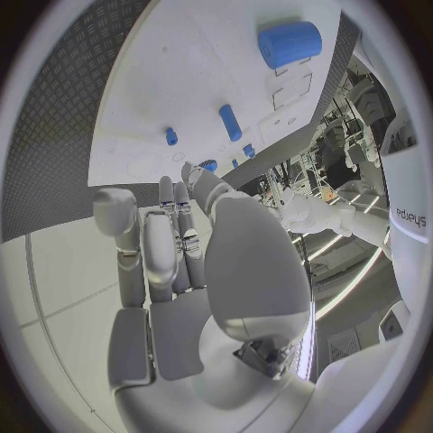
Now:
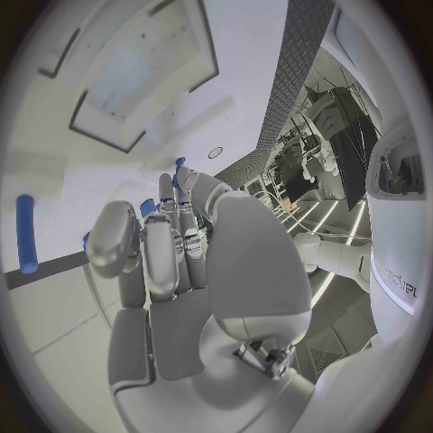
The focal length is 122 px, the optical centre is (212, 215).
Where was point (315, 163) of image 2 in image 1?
[357, 150]
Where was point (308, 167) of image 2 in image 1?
[351, 153]
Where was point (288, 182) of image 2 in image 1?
[329, 168]
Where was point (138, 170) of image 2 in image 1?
[256, 112]
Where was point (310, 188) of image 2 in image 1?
[352, 177]
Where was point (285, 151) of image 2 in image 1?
[327, 132]
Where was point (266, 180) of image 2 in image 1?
[306, 164]
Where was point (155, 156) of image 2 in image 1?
[268, 106]
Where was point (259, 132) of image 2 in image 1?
[314, 106]
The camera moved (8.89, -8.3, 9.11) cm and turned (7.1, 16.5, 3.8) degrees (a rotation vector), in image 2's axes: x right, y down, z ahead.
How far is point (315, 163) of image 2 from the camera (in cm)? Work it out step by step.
In image 1: (357, 150)
Lens distortion: too large to triangulate
Depth ≈ 147.1 cm
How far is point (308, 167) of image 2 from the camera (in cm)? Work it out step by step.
In image 1: (351, 153)
Lens distortion: too large to triangulate
Depth ≈ 157.6 cm
